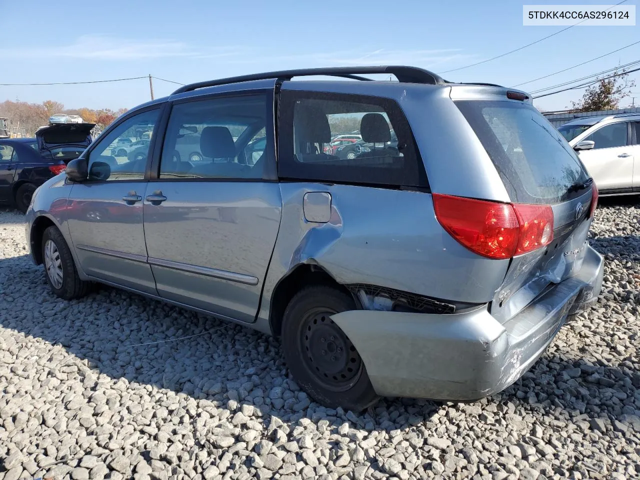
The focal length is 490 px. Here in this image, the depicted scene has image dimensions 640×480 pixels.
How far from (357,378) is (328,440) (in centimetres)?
34

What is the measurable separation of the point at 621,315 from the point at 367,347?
8.49 ft

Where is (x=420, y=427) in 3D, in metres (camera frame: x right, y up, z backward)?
(0.52, -0.97, -2.56)

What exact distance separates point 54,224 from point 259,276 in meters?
2.76

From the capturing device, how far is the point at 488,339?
213 centimetres

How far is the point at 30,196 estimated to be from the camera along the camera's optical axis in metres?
10.1

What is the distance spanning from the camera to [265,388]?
3.00 metres

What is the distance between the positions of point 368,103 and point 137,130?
217cm

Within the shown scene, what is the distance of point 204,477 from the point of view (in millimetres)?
2256

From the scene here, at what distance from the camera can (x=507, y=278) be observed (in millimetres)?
2205

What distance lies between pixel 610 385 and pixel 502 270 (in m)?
1.37

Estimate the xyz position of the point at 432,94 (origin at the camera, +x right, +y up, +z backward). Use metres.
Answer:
(0.53, 0.69, -2.34)

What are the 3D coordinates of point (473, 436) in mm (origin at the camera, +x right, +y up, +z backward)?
(767, -983, -2471)

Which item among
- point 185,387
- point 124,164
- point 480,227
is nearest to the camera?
point 480,227

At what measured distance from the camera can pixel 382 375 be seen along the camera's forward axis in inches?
94.7

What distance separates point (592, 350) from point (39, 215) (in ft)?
15.6

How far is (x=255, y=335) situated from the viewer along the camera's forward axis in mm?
3766

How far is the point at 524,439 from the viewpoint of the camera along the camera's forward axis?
2.44 metres

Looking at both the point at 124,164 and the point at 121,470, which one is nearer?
the point at 121,470

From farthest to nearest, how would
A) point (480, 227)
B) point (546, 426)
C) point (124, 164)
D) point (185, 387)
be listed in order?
point (124, 164)
point (185, 387)
point (546, 426)
point (480, 227)

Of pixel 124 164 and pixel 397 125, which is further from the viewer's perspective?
pixel 124 164

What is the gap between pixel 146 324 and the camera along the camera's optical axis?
3998mm

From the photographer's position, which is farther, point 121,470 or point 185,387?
point 185,387
